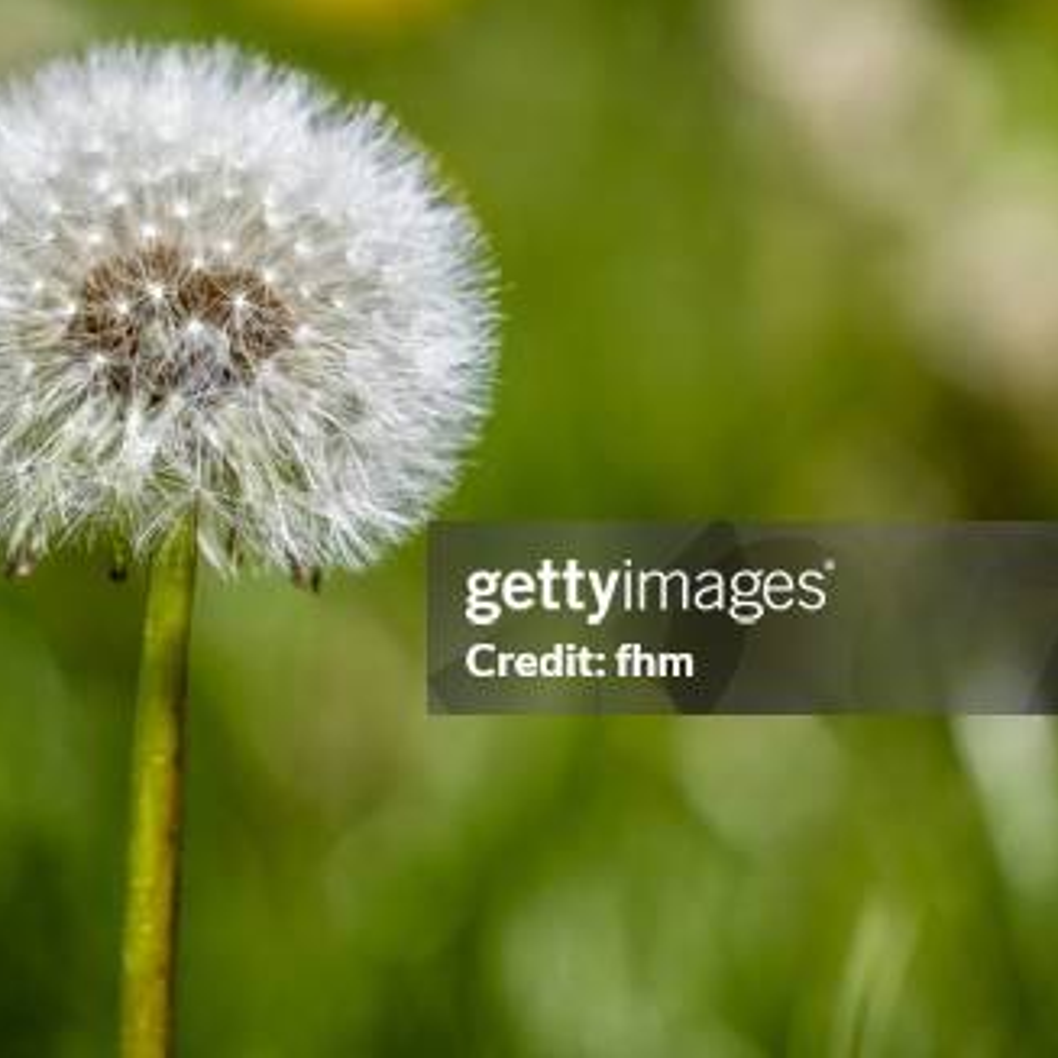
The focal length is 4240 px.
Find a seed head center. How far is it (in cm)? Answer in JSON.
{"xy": [176, 325], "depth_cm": 35.3}
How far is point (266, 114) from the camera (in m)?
0.371
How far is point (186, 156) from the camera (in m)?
0.366
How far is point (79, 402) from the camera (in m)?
0.356
